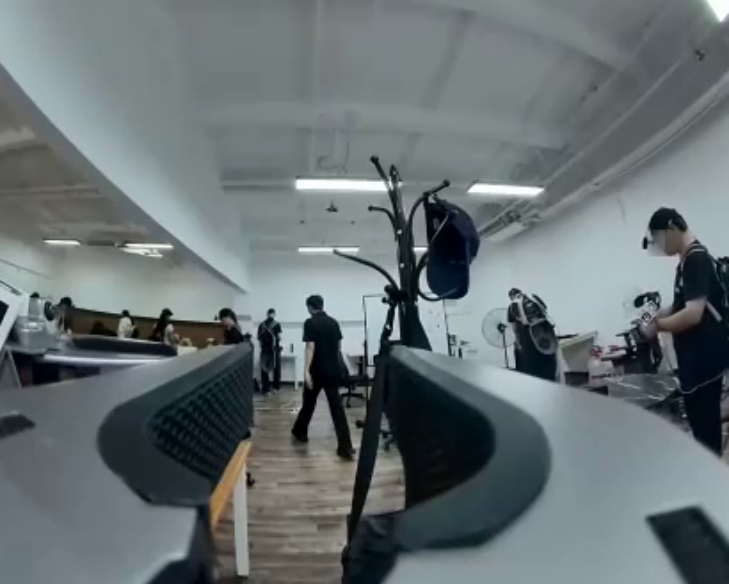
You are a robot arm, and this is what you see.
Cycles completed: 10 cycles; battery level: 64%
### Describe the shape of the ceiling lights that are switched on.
Long, thin rectangles

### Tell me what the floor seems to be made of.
Wood or wood-look planks

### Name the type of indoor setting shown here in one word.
Workshop

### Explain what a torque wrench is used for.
A torque wrench is used to tighten a bolt or nut to a specific torque.

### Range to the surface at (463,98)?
About 263 cm

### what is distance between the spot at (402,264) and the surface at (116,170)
About 197 cm

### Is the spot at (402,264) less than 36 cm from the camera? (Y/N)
N

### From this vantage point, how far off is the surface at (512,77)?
About 233 cm

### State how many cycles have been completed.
10 cycles

